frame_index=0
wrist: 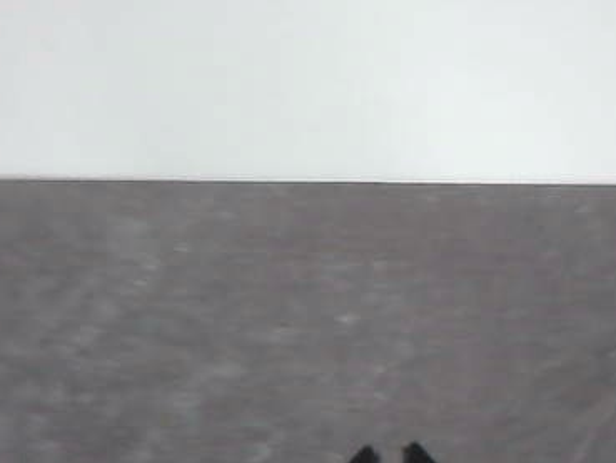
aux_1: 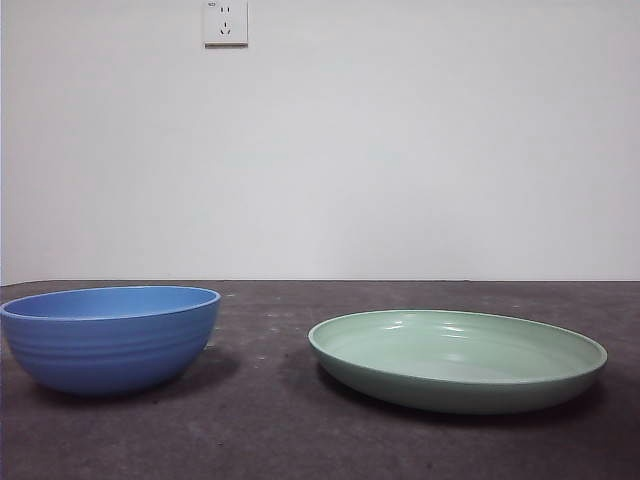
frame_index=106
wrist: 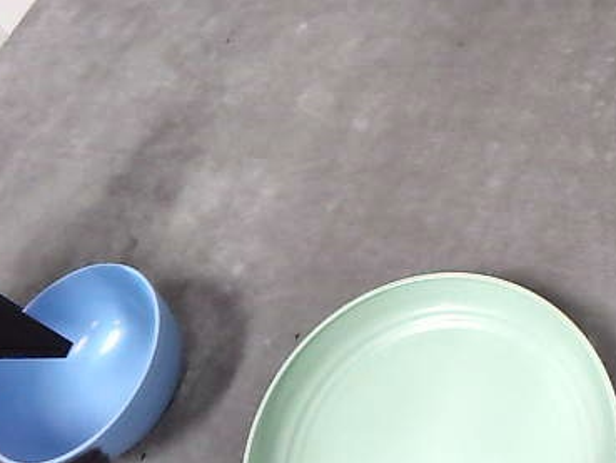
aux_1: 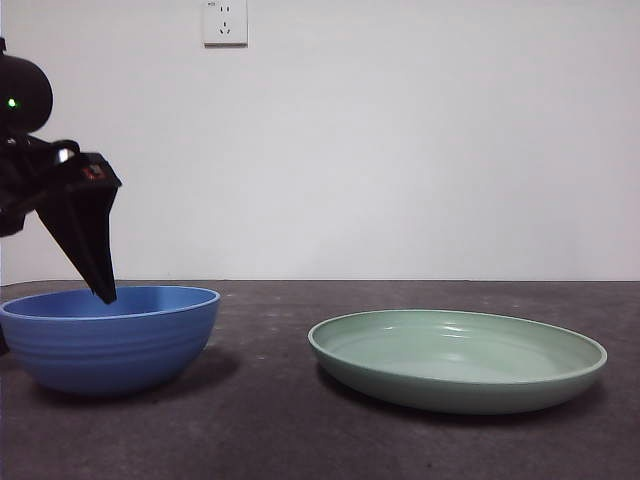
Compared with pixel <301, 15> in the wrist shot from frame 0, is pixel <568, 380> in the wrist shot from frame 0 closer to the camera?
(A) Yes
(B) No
A
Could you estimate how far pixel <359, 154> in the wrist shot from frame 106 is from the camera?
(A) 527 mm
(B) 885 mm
A
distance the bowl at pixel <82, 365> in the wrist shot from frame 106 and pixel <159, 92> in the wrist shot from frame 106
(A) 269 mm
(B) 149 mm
A
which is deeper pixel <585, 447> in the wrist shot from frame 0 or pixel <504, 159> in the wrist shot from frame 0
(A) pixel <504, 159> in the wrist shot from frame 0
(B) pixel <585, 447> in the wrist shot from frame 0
A
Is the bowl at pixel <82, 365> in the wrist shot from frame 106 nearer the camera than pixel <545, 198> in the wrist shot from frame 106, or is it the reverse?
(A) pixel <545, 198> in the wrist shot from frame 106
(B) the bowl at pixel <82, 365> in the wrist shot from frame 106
A
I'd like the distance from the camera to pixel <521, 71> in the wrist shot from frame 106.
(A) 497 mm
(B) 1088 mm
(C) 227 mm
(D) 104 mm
A
